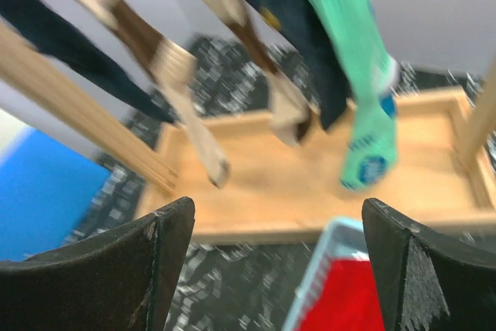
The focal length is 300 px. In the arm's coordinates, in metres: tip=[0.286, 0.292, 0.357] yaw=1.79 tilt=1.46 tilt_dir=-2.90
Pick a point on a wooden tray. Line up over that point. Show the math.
Wooden tray: pixel (282, 196)
Where the gripper would land: (338, 300)
Error right in the picture ≈ -0.084 m
Error up in the picture ≈ 0.183 m
Picture right, in the arm's axes = (cos(yaw), sin(yaw)) = (cos(1.79), sin(1.79)) = (-0.217, 0.976)
Picture up, in the arm's axes = (-sin(yaw), cos(yaw)) = (-0.976, -0.217)
Move = error right × picture right + error up × picture up = -0.084 × (-0.217, 0.976) + 0.183 × (-0.976, -0.217) = (-0.160, -0.122) m
Target = tip + move = (0.286, 0.292) + (-0.160, -0.122) = (0.126, 0.170) m
Length of the move = √((-0.160)² + (-0.122)²) = 0.201 m
Lined up before moving (within 0.02 m)? 0.201 ≥ 0.02, so no
